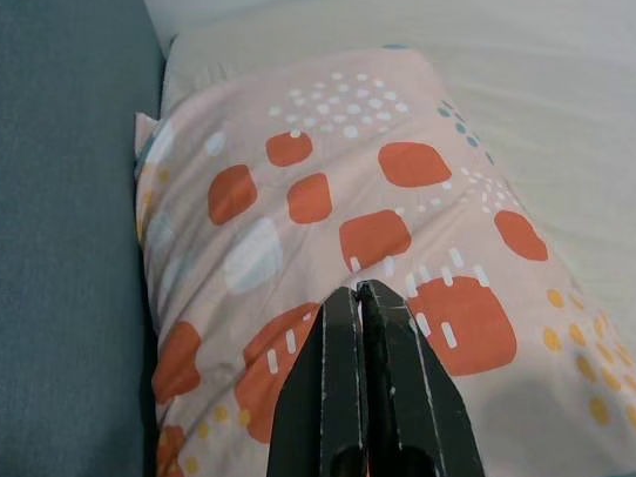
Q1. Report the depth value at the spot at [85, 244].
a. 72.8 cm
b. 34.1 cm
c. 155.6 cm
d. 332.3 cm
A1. b

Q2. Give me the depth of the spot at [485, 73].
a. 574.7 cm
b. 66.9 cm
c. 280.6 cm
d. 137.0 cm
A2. b

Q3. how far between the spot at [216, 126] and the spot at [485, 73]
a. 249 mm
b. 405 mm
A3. b

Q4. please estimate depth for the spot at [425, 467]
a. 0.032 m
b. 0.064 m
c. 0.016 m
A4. b

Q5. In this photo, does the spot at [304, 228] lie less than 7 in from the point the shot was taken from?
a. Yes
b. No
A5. b

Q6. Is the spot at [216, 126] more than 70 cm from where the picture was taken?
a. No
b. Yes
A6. a

